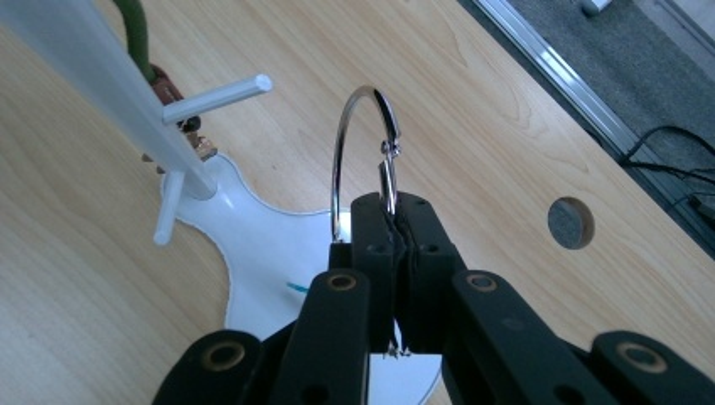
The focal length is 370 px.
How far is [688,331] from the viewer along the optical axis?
33.2 centimetres

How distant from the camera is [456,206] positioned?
317mm

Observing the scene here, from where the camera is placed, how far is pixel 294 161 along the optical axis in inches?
11.80

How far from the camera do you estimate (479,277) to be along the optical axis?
0.08 m

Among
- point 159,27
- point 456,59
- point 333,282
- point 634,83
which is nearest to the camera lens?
point 333,282

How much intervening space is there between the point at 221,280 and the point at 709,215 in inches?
54.60

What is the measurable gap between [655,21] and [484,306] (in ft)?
5.25

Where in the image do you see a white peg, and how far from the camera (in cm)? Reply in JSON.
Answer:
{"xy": [216, 97], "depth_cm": 14.1}

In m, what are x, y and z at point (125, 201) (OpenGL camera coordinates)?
(-0.172, 0.000, -0.272)

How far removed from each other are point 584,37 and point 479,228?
1.15 meters

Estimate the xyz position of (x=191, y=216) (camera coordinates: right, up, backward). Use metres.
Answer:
(-0.120, -0.011, -0.266)

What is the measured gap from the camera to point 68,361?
246 mm

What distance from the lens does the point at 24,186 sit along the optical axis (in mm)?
262

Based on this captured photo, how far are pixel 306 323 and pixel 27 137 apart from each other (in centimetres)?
32.0

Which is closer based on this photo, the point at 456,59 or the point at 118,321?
the point at 118,321

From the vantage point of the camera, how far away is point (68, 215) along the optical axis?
0.26 m

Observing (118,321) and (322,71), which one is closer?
(118,321)

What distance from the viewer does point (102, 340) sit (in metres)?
0.25

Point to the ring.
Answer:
(351, 144)
